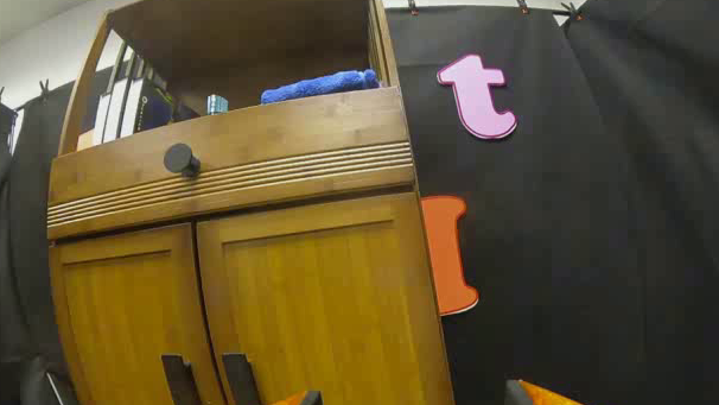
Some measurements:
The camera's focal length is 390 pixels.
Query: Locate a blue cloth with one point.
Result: (319, 86)
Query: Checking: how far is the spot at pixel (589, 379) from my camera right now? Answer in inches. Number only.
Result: 31.3
